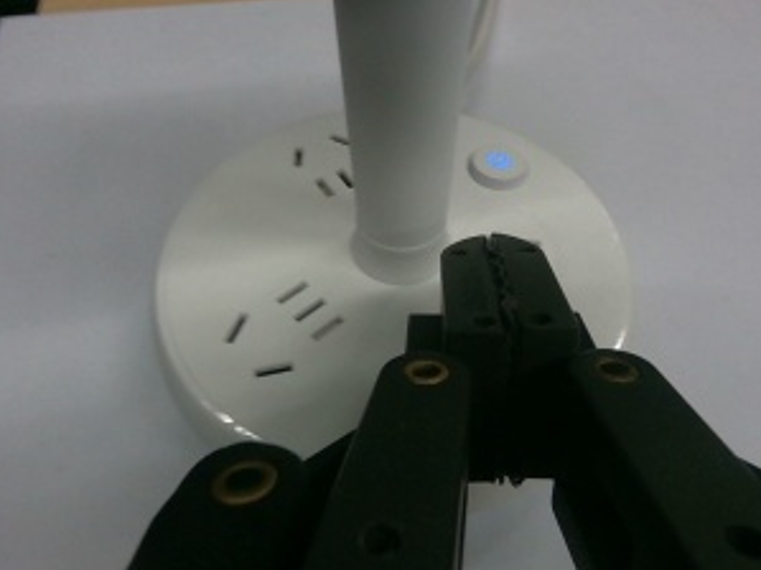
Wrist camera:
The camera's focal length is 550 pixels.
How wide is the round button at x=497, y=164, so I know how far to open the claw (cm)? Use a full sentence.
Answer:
To fit around the round button at x=497, y=164, the fingers should spread 1.7 centimetres.
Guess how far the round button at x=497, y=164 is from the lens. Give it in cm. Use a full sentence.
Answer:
The distance from the camera to the round button at x=497, y=164 comes out to 15.5 centimetres.
